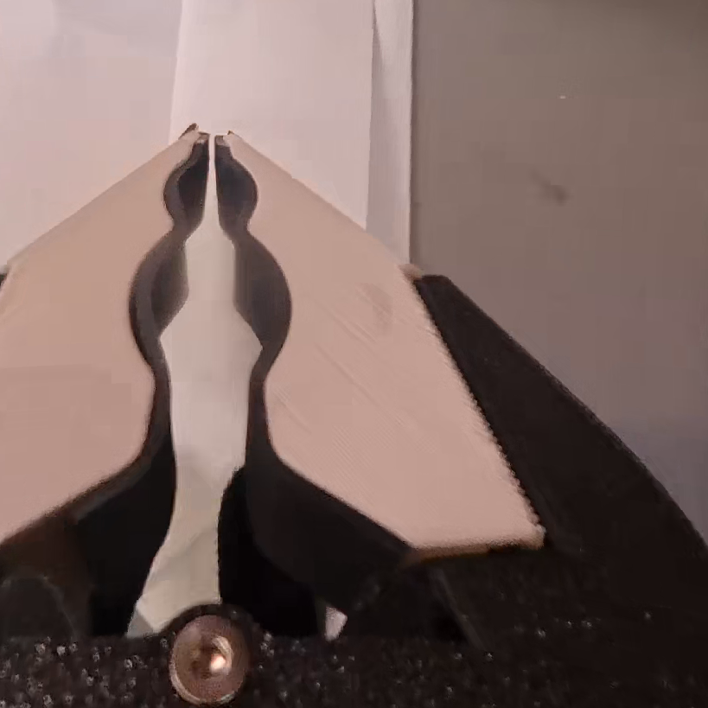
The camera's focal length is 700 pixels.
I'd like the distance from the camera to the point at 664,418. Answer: Depth: 0.201 m.
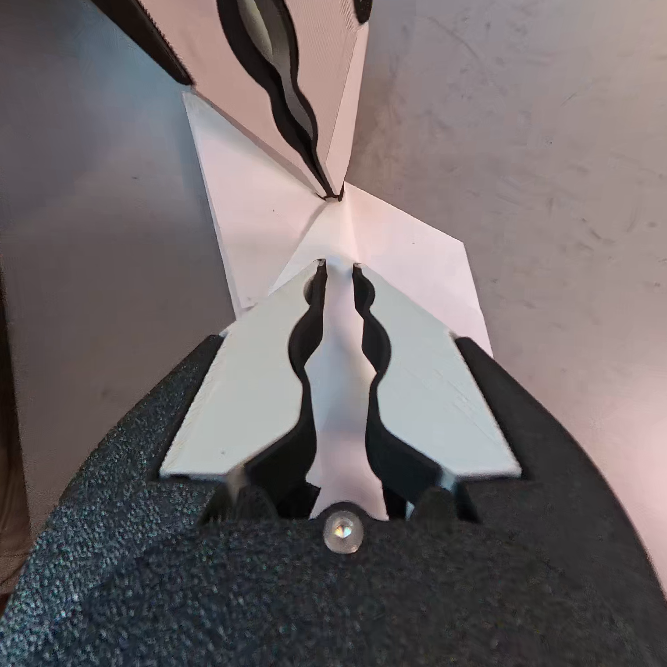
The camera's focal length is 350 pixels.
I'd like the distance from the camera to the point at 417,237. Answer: Depth: 0.154 m.
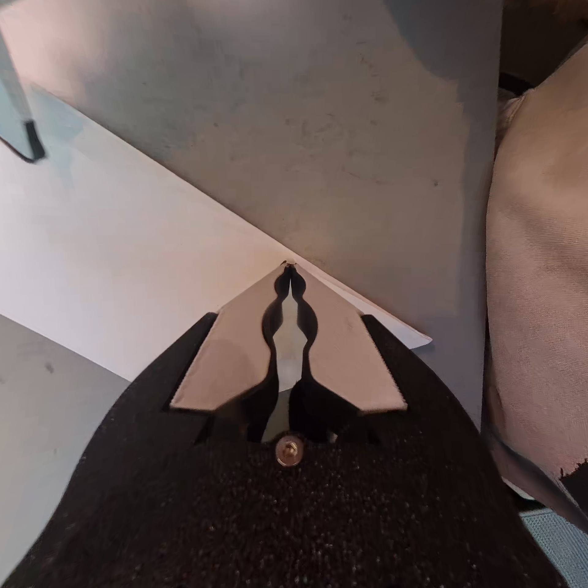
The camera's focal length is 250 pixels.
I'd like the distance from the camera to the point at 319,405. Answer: Depth: 0.072 m.
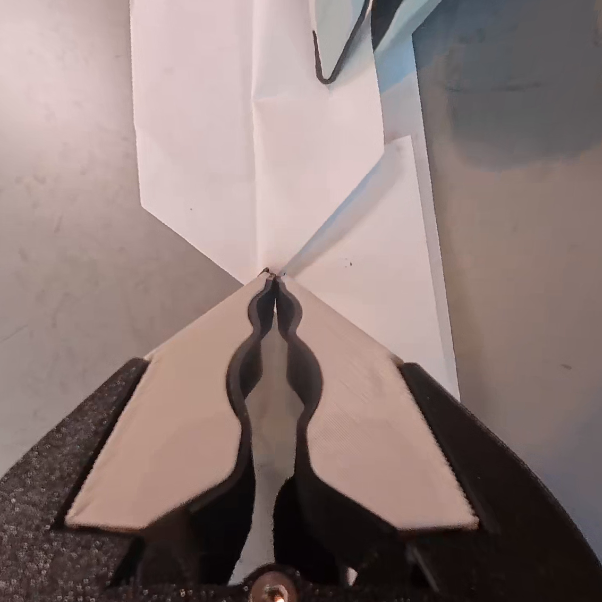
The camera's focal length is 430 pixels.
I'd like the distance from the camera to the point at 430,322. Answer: Depth: 0.146 m.
